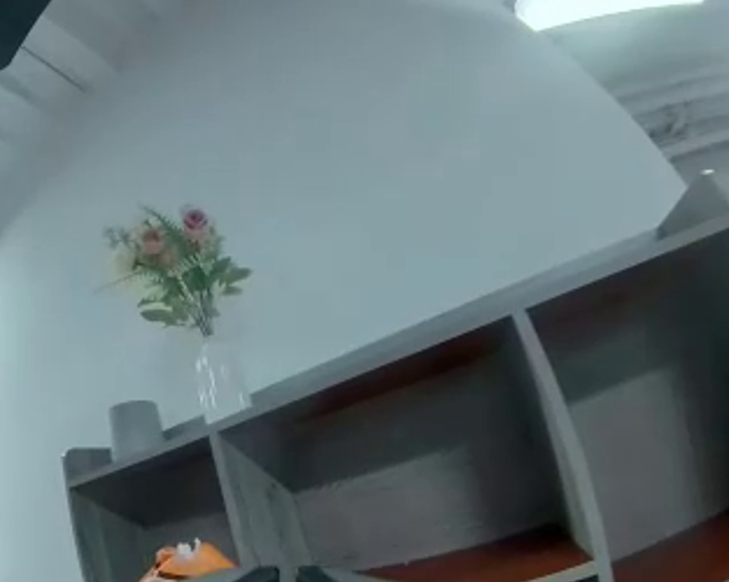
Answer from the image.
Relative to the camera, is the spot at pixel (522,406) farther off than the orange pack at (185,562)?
yes
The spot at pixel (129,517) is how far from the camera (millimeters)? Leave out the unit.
411
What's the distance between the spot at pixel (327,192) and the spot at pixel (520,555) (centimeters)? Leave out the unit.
54.4
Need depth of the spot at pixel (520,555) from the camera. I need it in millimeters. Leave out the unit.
265
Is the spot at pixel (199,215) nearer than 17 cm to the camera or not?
no
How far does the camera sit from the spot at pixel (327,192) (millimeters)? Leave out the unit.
573
